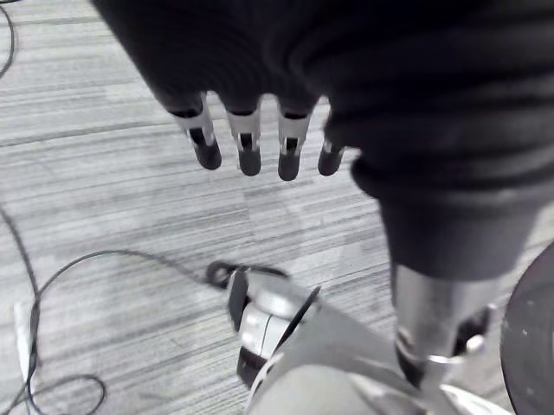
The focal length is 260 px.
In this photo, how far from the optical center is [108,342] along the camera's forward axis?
1.643 ft

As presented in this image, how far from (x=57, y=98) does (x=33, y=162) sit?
5.75 inches

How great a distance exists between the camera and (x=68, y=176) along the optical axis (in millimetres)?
533

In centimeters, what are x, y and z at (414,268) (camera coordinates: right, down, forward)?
(3.3, 1.3, 6.7)

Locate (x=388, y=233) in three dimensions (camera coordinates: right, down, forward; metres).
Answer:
(0.028, 0.005, 0.070)

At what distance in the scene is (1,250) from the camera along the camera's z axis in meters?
0.490

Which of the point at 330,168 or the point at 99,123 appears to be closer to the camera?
the point at 330,168

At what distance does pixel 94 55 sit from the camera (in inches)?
22.81

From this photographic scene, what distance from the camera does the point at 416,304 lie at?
0.239ft

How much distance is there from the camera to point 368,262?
62.6cm

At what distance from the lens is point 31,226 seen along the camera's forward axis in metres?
0.506

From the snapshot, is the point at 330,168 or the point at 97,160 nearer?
the point at 330,168

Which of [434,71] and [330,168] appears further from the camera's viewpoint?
[330,168]

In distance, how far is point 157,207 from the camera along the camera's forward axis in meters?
0.556

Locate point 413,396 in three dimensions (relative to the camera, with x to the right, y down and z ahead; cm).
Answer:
(4.9, 6.7, 9.8)

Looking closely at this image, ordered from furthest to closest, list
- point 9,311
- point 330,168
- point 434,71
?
point 9,311 → point 330,168 → point 434,71

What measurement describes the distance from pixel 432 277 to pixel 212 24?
0.253 ft

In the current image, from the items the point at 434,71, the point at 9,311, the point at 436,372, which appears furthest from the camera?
the point at 9,311

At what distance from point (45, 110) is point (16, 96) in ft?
0.217

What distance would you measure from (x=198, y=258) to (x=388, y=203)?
54.2 centimetres

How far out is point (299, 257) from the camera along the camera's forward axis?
59.6 cm

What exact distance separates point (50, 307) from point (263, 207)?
0.450m

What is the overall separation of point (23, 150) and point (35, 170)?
0.164ft
